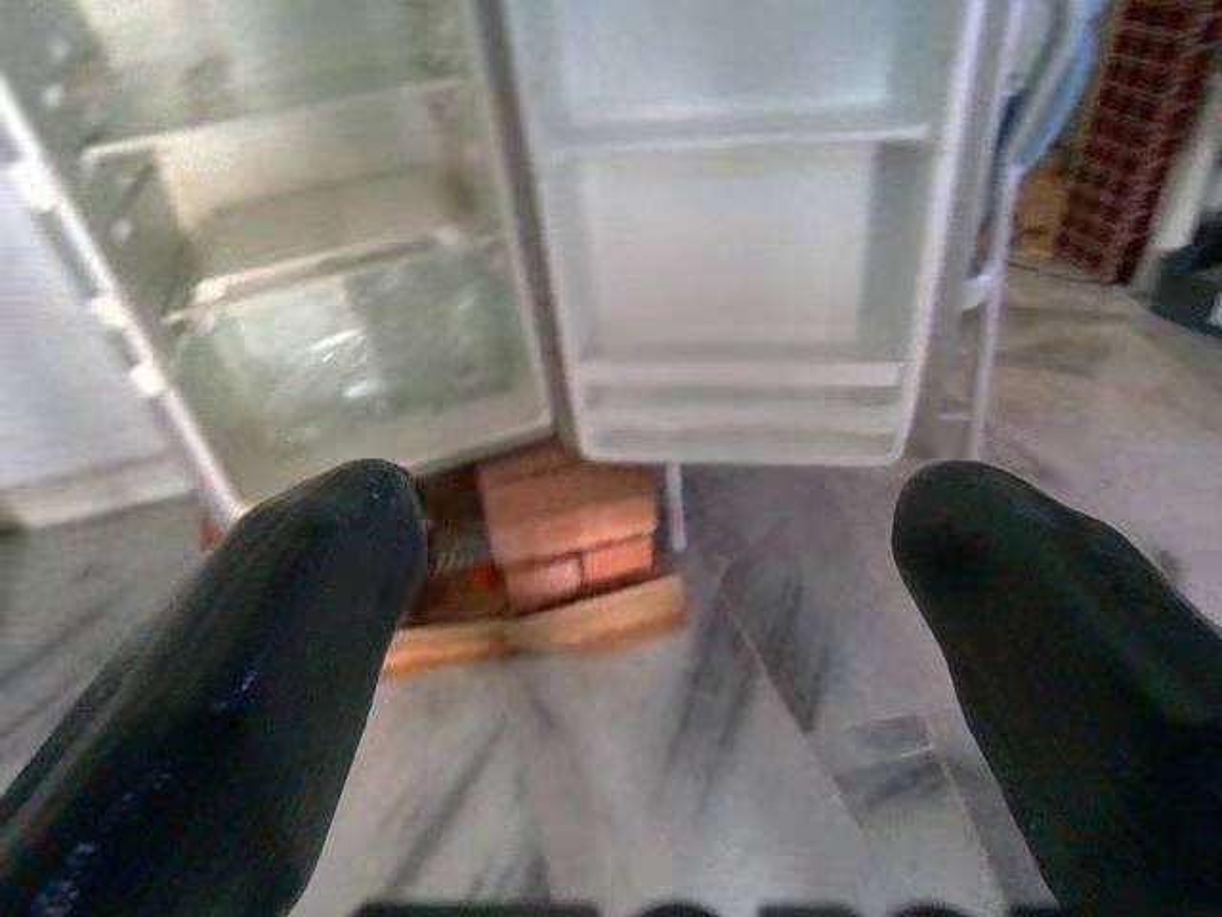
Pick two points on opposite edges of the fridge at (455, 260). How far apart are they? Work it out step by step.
Real span ≈ 82.2 cm
Edges: (62, 260), (969, 260)
Apparent span = 969 - 62 = 907 px
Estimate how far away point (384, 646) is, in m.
0.092
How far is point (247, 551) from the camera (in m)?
0.071
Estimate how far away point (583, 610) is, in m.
1.006
